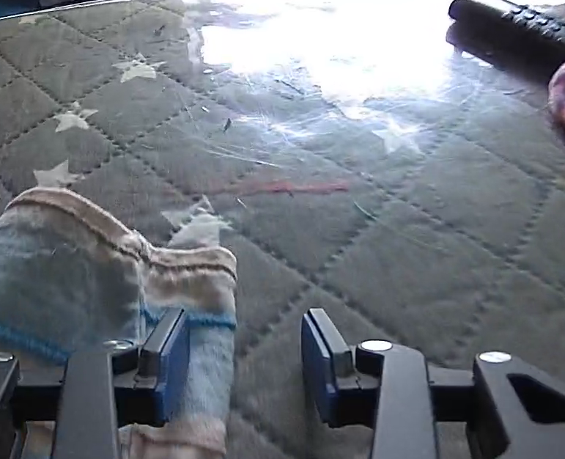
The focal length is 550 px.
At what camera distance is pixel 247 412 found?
15.9 cm

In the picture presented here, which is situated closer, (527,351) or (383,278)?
(527,351)

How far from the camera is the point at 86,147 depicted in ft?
0.792

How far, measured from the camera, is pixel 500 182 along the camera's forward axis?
0.727ft

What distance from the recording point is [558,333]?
0.172m

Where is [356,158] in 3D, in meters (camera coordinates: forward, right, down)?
(0.233, 0.032, -0.031)

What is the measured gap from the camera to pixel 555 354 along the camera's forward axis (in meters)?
0.167

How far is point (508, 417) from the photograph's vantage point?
0.070 metres

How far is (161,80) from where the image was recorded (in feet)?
0.906

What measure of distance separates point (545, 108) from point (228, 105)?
0.542 ft

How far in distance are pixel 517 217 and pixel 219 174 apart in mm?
125

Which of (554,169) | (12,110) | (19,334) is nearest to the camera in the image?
(19,334)

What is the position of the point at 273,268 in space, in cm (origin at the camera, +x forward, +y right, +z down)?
(19.4, -0.3, 1.4)

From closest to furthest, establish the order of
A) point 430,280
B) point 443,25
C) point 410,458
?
point 410,458 < point 430,280 < point 443,25

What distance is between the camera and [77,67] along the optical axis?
0.289 metres

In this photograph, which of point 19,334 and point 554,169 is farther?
point 554,169

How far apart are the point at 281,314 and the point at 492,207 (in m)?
0.099

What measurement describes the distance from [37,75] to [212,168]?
14.0 cm

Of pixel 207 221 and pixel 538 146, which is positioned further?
pixel 538 146

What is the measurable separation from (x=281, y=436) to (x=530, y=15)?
0.275 meters

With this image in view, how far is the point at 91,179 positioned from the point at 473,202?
0.162 m

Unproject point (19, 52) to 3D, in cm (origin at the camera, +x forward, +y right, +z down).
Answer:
(30.6, -16.8, -11.2)

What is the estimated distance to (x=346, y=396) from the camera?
9.5 cm
